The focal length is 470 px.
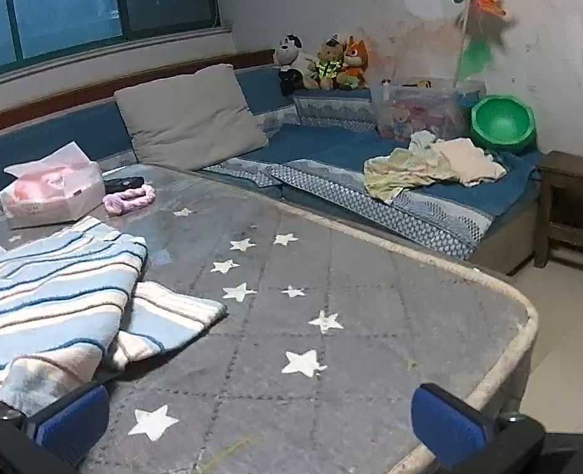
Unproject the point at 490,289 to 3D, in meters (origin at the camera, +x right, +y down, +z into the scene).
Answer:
(0.137, 0.034, 0.301)

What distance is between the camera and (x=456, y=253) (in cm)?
122.0

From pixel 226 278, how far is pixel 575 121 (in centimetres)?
165.1

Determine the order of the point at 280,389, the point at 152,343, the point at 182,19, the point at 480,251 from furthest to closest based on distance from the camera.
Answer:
the point at 182,19, the point at 480,251, the point at 152,343, the point at 280,389

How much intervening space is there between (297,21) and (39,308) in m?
2.541

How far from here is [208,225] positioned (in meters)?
0.459

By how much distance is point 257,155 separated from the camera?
2.049 metres

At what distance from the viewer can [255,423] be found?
0.704 ft

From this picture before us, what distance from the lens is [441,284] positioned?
0.315 m

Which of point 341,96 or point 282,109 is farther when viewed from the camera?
point 282,109

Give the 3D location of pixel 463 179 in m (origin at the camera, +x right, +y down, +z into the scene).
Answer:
(0.536, -0.184, 1.383)

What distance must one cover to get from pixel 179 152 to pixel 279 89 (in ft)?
2.372

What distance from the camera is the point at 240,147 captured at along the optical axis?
212.0 cm

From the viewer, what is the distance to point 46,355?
19.7 centimetres

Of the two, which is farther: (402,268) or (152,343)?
(402,268)

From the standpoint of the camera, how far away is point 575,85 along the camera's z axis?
142.9 centimetres

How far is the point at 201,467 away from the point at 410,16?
82.81 inches

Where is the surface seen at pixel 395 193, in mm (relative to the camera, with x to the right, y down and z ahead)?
(311, -131, 1381)

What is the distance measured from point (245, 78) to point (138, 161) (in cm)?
71.2

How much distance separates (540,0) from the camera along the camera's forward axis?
4.593ft

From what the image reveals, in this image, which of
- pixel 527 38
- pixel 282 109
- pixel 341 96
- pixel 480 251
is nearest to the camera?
pixel 480 251

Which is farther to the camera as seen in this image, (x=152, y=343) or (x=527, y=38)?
(x=527, y=38)

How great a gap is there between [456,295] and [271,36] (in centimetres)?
268.2
